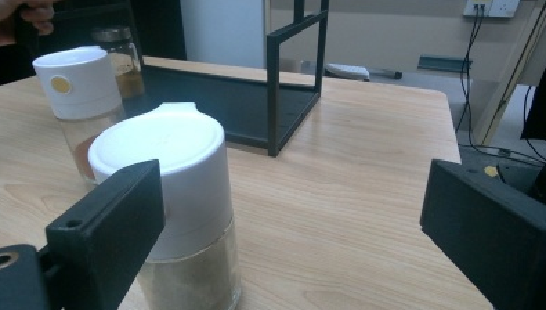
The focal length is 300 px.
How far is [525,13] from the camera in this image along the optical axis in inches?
52.56

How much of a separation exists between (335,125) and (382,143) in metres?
0.08

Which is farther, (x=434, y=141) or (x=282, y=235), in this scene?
(x=434, y=141)

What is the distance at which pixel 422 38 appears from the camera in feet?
4.95

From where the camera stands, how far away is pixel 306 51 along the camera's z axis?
1.78m

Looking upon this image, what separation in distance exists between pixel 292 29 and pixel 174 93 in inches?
13.37

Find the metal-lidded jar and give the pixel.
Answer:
[115, 54]

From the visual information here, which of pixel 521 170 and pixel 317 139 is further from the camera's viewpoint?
pixel 521 170

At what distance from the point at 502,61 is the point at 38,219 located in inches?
71.93

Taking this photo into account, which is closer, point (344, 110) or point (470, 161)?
point (344, 110)

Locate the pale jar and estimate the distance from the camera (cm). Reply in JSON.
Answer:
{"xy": [174, 194], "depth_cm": 14.2}

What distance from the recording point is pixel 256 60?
1.91 metres

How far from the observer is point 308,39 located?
172.9 centimetres

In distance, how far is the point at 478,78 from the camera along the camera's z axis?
4.949 feet

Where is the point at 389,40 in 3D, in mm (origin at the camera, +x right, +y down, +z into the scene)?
(604, -594, 1569)

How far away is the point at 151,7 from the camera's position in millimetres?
1487

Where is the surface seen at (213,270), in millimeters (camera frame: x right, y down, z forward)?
(-37, 72, 187)

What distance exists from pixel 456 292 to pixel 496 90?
1662 millimetres

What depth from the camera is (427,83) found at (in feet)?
6.64
